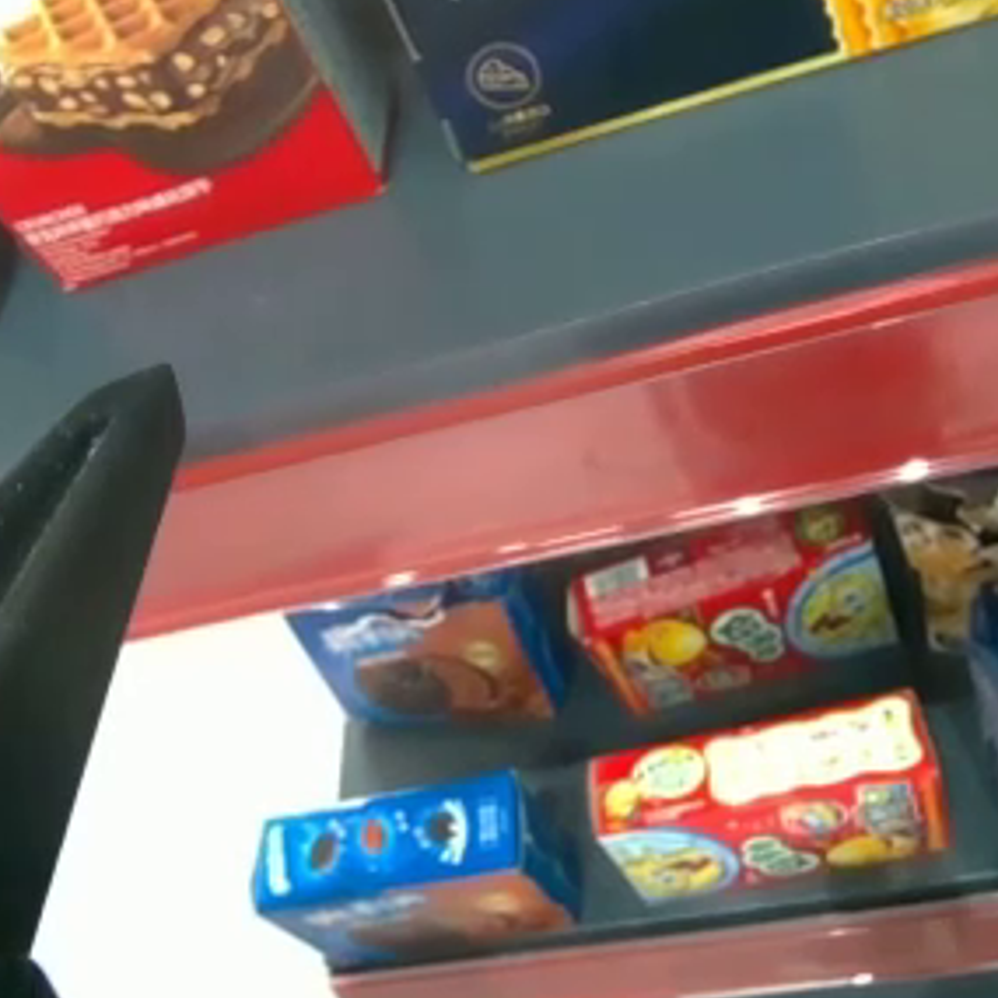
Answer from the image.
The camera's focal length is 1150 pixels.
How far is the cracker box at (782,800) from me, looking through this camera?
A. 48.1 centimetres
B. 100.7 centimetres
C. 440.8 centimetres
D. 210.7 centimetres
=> A
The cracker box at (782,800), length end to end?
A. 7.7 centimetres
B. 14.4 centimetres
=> B
